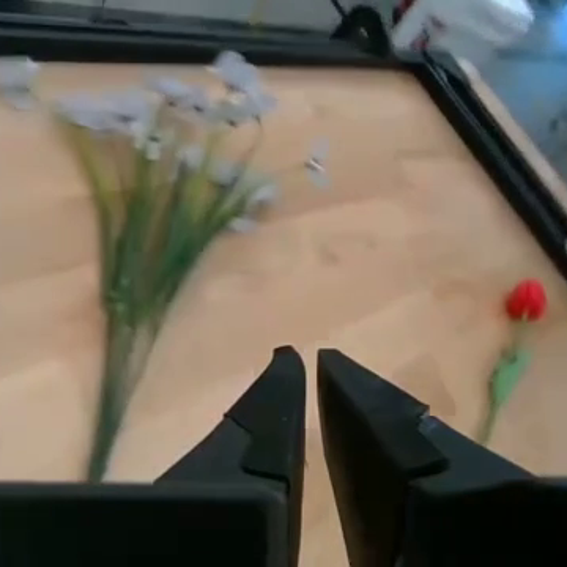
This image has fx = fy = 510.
Operator: Quick check: width of the red tulip located at (528, 298)? In inches, please.
Robot: 1.4 in
Operator: In this picture, how far from the camera is the red tulip located at (528, 298)? In inches, please.
Robot: 18.5 in
